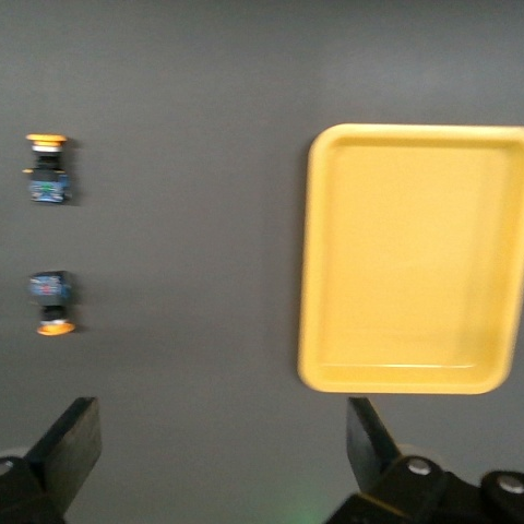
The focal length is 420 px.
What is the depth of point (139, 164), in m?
0.512
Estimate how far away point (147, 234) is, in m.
0.532
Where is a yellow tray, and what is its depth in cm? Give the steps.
Position in the image: (420, 212)
Edge pixels: (416, 392), (429, 126)
Size in pixels = sqrt((429 - 416)^2 + (392 - 126)^2) = 266 px
Actual size ≈ 33.0 cm
Distance = focal length * actual size / size in pixels = 420 * 33.0 / 266 = 52.1 cm
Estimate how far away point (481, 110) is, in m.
0.485
